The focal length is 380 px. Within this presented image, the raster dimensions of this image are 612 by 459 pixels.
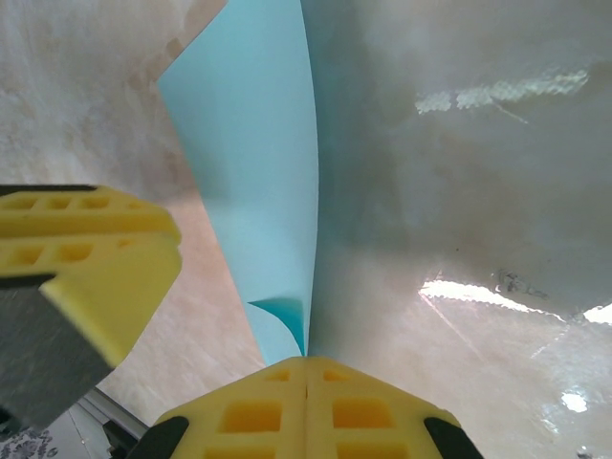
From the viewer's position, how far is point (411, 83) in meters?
0.094

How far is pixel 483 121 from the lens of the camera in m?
0.087

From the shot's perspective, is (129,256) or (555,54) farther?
(129,256)

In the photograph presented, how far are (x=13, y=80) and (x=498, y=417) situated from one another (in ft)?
1.110

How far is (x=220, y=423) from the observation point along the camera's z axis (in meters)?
0.064

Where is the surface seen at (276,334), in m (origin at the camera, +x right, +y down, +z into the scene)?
(-0.012, 0.041, 0.154)

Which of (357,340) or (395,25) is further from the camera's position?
(357,340)

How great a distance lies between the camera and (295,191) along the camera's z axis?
0.126 m

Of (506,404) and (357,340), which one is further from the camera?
(357,340)

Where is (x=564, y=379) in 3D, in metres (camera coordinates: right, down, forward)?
(0.067, 0.038, 0.096)

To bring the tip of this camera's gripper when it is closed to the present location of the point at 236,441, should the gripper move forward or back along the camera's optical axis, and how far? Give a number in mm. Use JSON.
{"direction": "back", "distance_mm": 36}

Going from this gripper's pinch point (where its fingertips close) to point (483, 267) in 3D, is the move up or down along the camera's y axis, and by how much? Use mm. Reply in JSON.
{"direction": "up", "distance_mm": 26}

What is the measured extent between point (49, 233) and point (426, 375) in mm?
127

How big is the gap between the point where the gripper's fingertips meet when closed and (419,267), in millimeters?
45

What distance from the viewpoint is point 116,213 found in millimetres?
119

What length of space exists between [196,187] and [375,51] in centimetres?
10.1

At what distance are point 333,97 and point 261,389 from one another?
81mm

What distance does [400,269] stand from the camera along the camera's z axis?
0.116 m

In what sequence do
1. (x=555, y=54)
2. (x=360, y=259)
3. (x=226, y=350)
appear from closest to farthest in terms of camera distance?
1. (x=555, y=54)
2. (x=360, y=259)
3. (x=226, y=350)

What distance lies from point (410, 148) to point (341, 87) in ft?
0.087

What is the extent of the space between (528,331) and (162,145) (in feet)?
0.526

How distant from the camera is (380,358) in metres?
0.134

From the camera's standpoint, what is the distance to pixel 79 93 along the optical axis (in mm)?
205

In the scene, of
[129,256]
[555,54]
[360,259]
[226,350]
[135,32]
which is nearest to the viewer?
[555,54]

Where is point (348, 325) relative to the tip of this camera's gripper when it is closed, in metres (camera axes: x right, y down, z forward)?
(0.015, -0.002, 0.045)

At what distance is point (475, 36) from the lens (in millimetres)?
82

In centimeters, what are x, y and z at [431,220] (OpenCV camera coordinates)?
(3.5, -0.4, 10.4)
